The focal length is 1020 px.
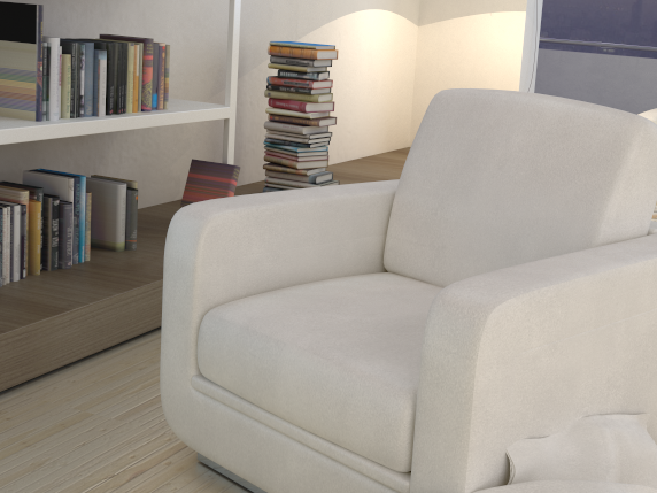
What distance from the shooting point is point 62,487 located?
2219 mm

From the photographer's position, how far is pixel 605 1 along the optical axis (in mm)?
12914

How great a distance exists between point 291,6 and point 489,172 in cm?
288

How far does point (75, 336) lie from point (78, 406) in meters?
0.30

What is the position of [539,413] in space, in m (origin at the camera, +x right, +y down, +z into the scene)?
(0.38, 0.30, 1.83)

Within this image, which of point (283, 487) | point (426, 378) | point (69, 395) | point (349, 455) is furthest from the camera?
point (69, 395)

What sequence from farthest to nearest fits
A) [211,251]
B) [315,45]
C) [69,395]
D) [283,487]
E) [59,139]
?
[315,45] → [59,139] → [69,395] → [211,251] → [283,487]

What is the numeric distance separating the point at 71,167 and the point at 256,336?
1.95 metres

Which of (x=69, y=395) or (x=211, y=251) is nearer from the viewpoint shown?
(x=211, y=251)

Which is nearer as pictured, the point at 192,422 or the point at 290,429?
the point at 290,429

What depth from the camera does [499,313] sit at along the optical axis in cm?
169

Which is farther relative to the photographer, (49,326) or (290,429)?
(49,326)

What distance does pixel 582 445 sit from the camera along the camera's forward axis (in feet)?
6.23

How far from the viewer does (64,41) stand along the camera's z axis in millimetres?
3159

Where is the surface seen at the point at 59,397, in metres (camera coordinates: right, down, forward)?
(-0.68, 0.38, 2.69)

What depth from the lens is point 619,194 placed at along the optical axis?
2153 mm

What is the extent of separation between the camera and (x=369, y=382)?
1884mm

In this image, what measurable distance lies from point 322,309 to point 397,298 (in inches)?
7.8

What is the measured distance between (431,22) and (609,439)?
15.8 ft

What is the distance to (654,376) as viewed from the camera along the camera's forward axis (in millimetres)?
2118

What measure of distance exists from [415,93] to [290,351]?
4708 millimetres

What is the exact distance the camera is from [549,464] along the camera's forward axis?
184 cm

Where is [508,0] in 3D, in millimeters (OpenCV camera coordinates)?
(1105, -1515, 6138)
